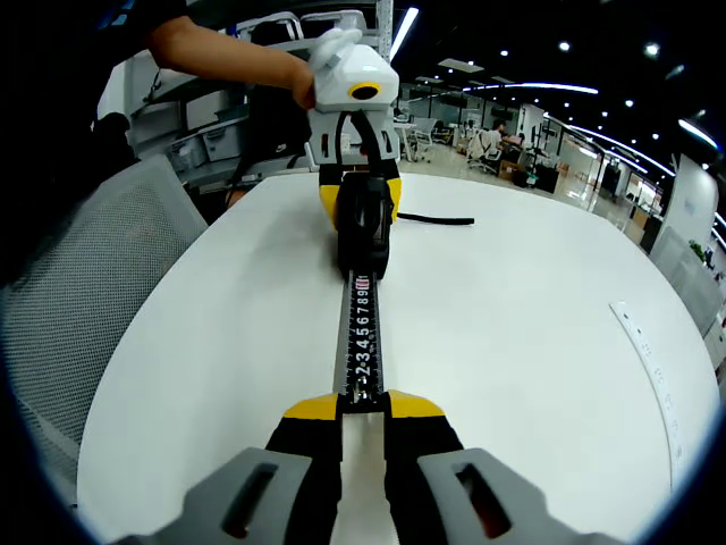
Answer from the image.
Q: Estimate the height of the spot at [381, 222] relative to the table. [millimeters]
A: 58 millimeters
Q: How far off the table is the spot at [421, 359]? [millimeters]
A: 0 millimeters
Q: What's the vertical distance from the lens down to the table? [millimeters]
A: 141 millimeters
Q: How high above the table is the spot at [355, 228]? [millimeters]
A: 54 millimeters
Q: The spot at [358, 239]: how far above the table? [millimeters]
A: 45 millimeters
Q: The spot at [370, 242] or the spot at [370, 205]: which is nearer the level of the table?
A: the spot at [370, 242]
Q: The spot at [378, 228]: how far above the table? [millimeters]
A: 54 millimeters
